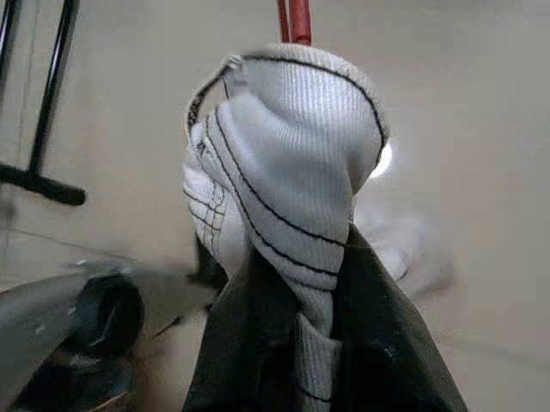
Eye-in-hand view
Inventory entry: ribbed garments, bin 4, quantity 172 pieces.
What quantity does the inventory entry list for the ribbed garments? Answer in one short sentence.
The entry lists 172 pieces.

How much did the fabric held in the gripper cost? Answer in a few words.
Can't tell from the photo.

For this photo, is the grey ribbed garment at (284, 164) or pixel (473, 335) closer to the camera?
The grey ribbed garment at (284, 164)

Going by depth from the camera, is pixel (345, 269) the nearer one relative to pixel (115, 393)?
Yep

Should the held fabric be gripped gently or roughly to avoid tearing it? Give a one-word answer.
Gently

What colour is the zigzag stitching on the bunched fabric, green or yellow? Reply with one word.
Black

